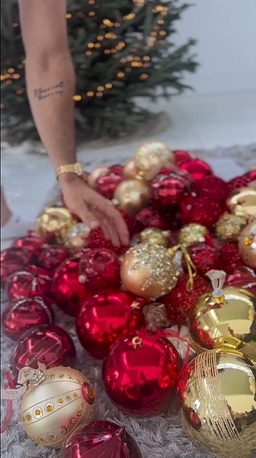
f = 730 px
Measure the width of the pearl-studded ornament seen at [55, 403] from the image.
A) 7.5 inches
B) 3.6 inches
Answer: B
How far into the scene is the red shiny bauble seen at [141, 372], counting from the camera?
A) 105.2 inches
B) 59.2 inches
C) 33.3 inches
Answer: C
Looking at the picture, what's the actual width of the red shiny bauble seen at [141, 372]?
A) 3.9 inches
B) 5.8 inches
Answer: A
